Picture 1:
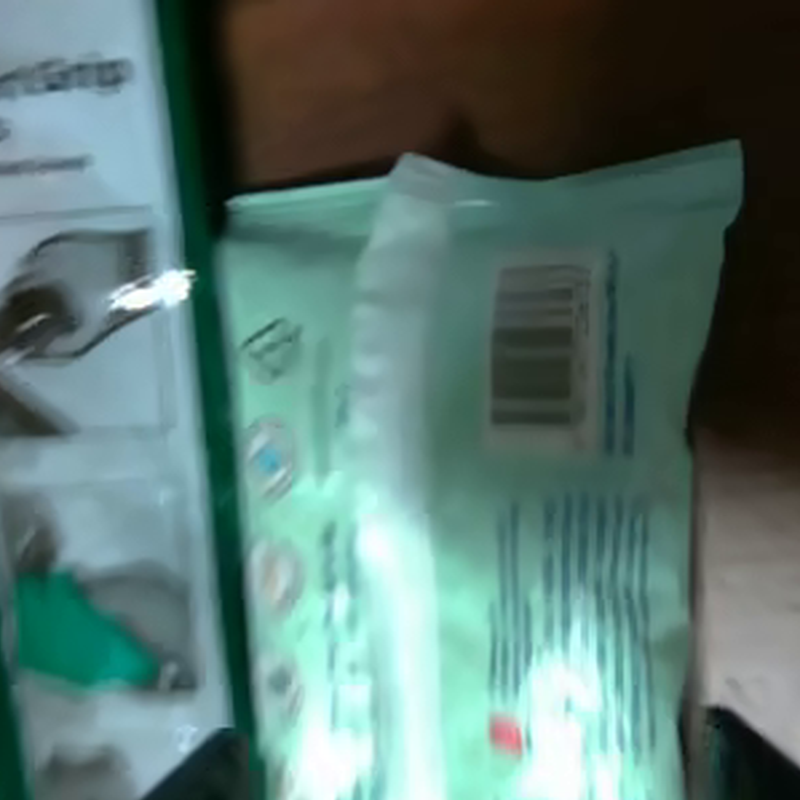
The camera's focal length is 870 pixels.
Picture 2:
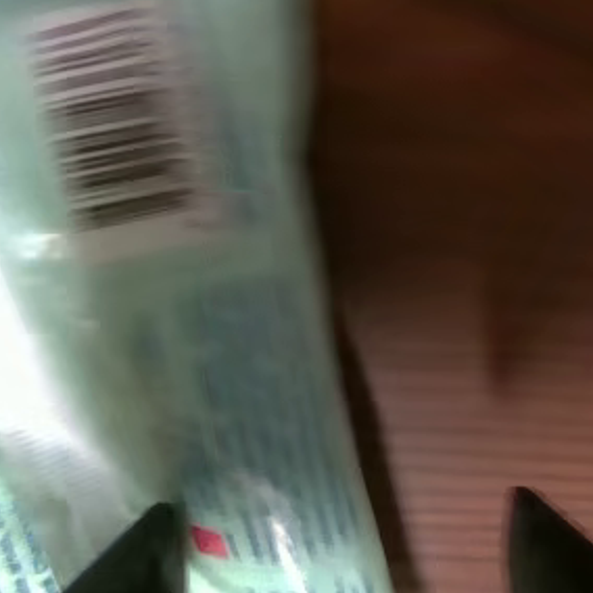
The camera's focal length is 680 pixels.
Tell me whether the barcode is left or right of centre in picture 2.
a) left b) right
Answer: a
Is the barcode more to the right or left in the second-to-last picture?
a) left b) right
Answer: b
